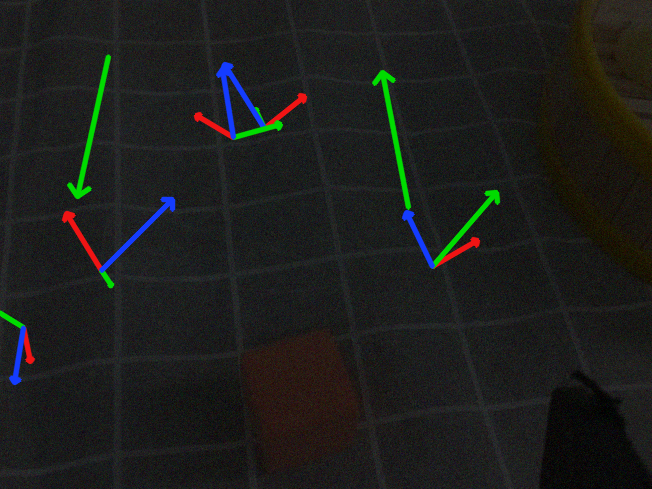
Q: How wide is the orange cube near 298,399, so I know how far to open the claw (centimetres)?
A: 3.8 cm wide.
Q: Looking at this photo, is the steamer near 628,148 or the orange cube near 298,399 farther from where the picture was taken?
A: My answer is the steamer.
